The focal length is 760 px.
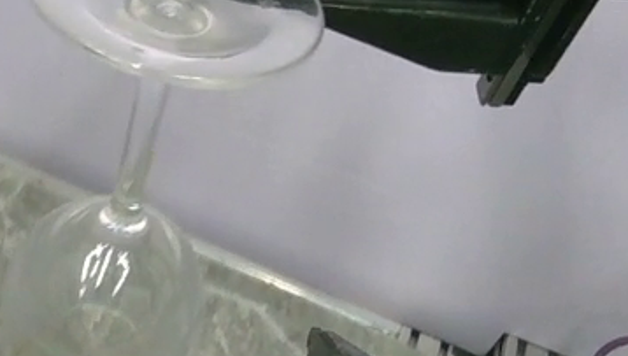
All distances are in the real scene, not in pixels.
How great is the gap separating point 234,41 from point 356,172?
0.536m

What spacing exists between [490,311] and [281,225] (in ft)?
0.697

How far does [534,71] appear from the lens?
0.230 m

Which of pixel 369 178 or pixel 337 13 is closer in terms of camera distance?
pixel 337 13

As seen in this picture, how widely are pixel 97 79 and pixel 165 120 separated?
7.7 centimetres

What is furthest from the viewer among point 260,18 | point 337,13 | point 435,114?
point 435,114

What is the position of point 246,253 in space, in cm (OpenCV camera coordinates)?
(-7.1, 7.8, 78.5)

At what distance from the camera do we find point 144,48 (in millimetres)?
156

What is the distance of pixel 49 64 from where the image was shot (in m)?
0.718

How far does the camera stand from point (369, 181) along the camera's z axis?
707 millimetres

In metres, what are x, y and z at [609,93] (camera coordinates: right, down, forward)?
(0.210, -0.059, 0.615)

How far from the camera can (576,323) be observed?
74.1cm

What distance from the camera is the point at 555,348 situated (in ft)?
2.506

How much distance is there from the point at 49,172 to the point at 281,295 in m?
0.289

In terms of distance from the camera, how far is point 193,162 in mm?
740

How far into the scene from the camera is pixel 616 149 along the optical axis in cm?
63.8

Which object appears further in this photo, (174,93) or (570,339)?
(570,339)

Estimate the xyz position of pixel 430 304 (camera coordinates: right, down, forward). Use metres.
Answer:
(0.110, 0.124, 0.766)

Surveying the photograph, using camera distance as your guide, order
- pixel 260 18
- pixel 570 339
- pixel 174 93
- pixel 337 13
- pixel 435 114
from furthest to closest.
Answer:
pixel 570 339 → pixel 174 93 → pixel 435 114 → pixel 337 13 → pixel 260 18

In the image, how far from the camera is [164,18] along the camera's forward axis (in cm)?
16.9

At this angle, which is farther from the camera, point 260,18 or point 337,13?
point 337,13

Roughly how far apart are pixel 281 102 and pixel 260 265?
16.8cm

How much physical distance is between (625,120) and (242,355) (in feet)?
1.138
